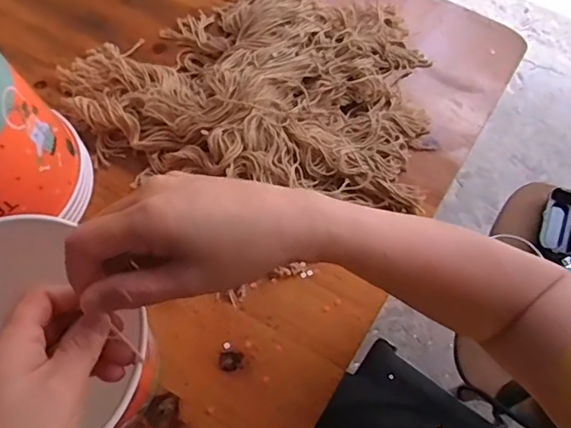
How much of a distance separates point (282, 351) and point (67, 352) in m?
0.203

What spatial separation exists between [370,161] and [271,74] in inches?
4.93

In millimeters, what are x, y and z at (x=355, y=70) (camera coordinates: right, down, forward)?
(69, -144, 517)

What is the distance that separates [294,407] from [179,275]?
206 mm

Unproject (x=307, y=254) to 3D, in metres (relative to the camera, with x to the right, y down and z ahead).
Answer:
(0.011, 0.022, 0.275)

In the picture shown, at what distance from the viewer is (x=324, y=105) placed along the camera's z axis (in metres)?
0.508

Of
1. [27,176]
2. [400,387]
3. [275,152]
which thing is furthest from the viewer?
[400,387]

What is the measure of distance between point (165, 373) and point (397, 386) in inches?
14.08

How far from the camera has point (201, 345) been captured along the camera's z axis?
42.8 cm

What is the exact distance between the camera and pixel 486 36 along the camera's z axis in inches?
22.72

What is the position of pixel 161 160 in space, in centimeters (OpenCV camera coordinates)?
(-12.1, -5.1, 48.7)

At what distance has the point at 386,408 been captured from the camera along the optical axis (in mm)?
587

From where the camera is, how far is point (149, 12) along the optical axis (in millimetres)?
583

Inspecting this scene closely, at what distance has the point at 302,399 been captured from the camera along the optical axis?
0.412 metres

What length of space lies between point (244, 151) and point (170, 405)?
0.228m

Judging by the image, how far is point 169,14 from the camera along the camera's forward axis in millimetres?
582

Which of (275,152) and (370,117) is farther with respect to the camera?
(370,117)

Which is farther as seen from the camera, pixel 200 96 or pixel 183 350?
pixel 200 96

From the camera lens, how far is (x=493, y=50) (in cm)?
56.8

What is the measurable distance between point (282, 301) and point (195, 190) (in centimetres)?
20.7

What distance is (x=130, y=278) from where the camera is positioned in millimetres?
258

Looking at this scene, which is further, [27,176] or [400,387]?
[400,387]

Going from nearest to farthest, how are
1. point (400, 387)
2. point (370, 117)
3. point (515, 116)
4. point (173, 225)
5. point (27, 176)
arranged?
point (173, 225)
point (27, 176)
point (370, 117)
point (400, 387)
point (515, 116)
